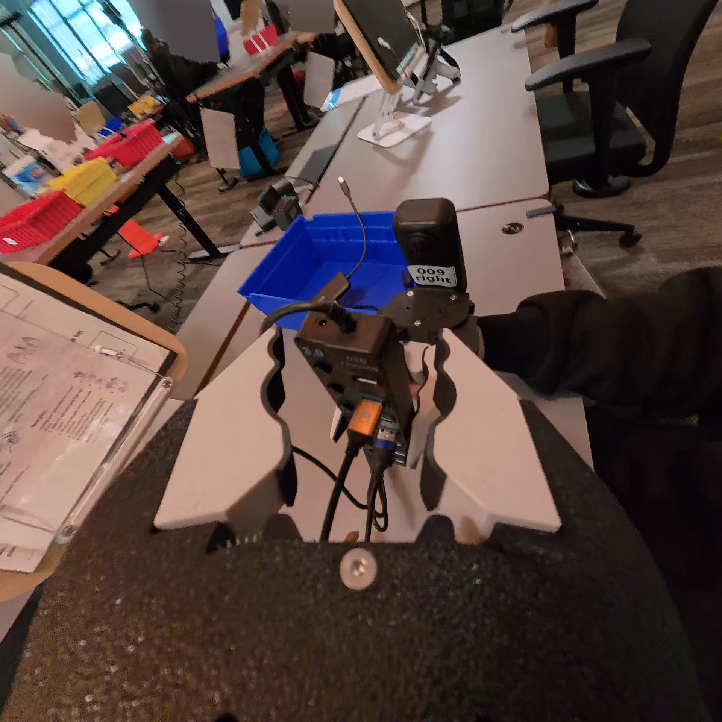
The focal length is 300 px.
Query: Depth ordering question: the orange plug located at <364, 417> in front of the blue bin located at <312, 250> relative to the camera? Yes or no?
Result: yes
Query: Could you figure out which of the point at <703, 6> and the point at <144, 477> is farther away?
Result: The more distant is the point at <703, 6>.
Query: Compute the depth of the point at <208, 305> in camera coordinates.
Result: Estimated at 28.4 inches.
Query: depth of the point at <6, 511>
Result: It's 12.6 inches away.
Query: How far off is the point at <129, 403> from whoever took this picture?
Result: 16.0 inches or so.
Query: Which is at less depth: the point at <639, 636> or the point at <720, 406>?
Result: The point at <639, 636> is in front.
Query: Give me the direct distance from the point at <129, 403> to the point at <703, 6>.
Result: That's roughly 53.6 inches.
